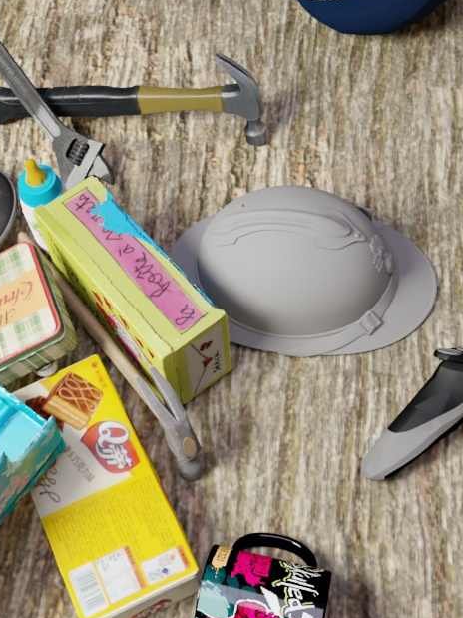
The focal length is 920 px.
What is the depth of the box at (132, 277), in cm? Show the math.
Endpoints: (51, 200), (217, 380)
Physical size: about 24.1 cm
Size in the image = sqrt((217 - 51)^2 + (380 - 200)^2) = 245 px
Distance = focal length * physical size / size in the image = 920 * 24.1 / 245 = 90.5 cm
